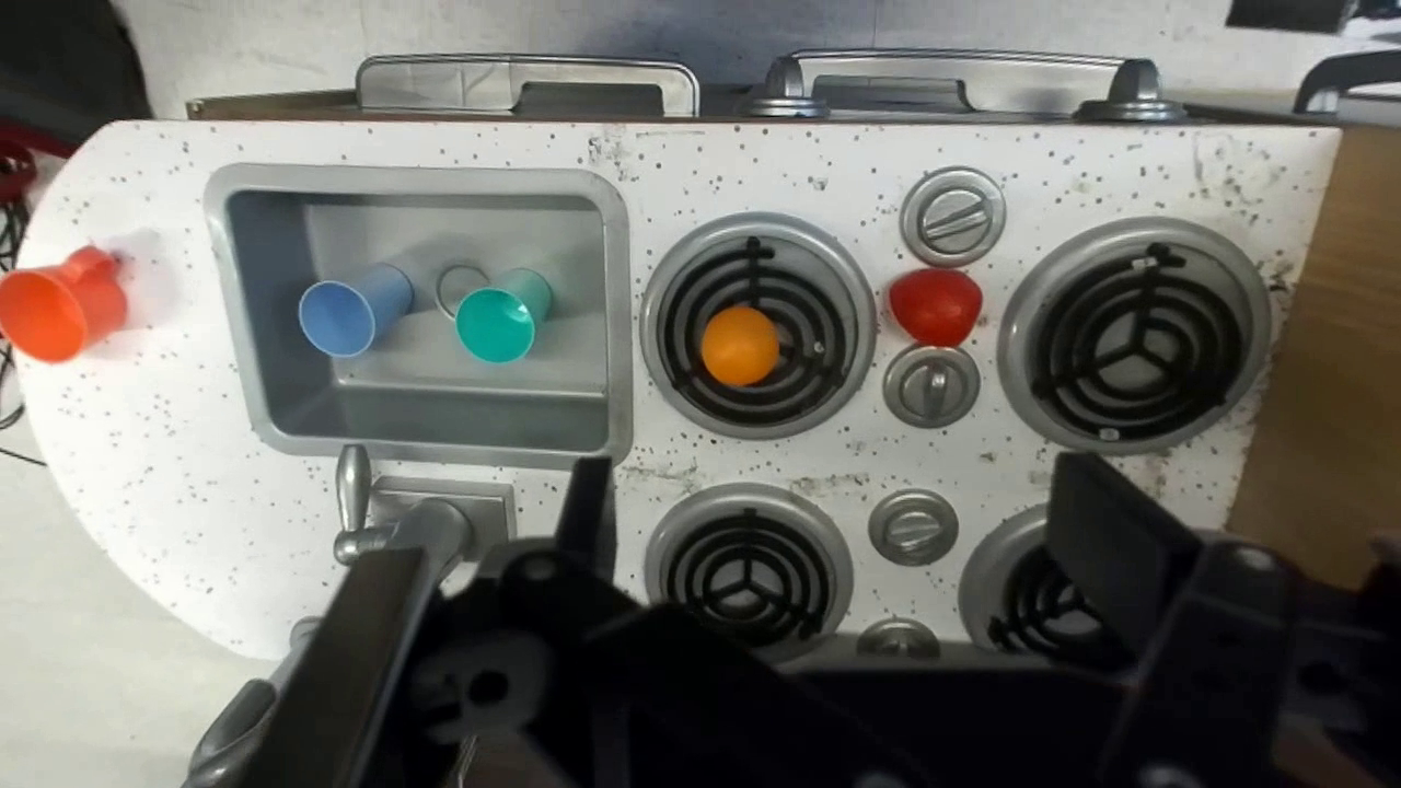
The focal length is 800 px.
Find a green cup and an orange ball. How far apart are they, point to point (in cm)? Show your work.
Green cup: at (505, 317), depth ≈ 49.6 cm
Orange ball: at (741, 346), depth ≈ 43.3 cm
Difference across the image ≈ 14.4 cm
Depth difference = 49.6 − 43.3 = 6.3 cm
Straight-line distance = √(difference across the image² + depth difference²) = √(14.4² + 6.3²) = 15.7 cm
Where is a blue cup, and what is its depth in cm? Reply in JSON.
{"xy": [354, 311], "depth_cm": 50.5}
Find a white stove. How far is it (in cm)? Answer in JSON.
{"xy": [811, 459], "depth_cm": 50.1}
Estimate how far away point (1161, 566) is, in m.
0.118
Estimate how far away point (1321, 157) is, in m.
0.400
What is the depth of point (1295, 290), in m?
0.417
